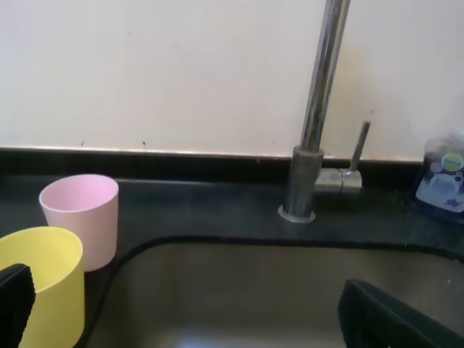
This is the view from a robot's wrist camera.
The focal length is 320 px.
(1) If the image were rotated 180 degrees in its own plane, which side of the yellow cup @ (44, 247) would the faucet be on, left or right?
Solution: left
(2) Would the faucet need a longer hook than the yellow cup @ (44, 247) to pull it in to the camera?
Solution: yes
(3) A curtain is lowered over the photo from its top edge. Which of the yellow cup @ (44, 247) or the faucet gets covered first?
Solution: the faucet
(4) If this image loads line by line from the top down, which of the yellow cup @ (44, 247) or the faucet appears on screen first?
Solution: the faucet
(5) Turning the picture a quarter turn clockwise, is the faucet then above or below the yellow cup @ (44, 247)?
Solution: below
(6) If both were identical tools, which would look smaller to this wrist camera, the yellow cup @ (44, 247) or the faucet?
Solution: the faucet
